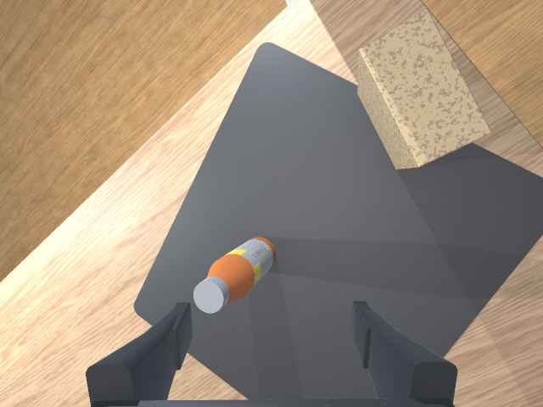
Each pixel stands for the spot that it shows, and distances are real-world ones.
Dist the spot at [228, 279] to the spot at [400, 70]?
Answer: approximately 23.0cm
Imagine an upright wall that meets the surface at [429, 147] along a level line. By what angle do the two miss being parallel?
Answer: approximately 90 deg
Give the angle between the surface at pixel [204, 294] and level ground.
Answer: approximately 0 deg
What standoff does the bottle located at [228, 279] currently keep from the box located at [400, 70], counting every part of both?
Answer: approximately 18.4cm
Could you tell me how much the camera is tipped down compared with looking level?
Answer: approximately 74 deg
